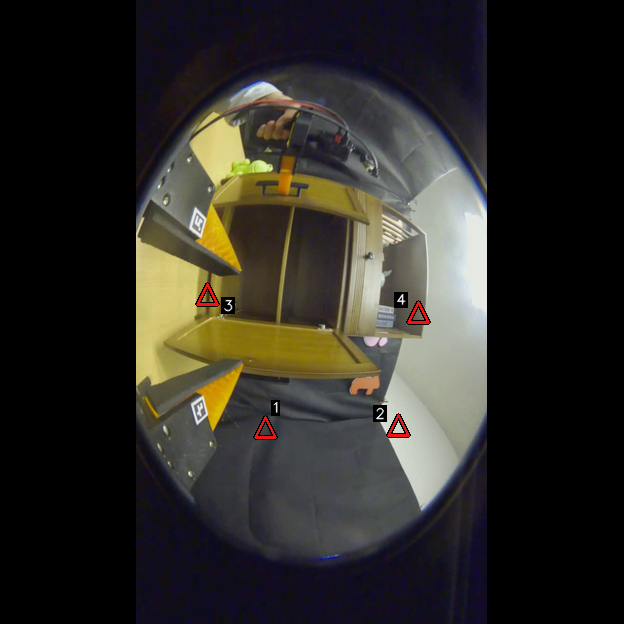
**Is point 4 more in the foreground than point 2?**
yes

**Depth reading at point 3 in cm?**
The estimated depth of point 3 from the camera is 55.2 centimetres.

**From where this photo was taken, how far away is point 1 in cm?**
Relative to the camera, point 1 sits at a depth of 80.0 centimetres.

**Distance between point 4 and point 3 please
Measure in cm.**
The 3D distance between point 4 and point 3 comes to 119.6 centimetres.

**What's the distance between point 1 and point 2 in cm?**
Point 1 and point 2 are 146.1 centimetres apart.

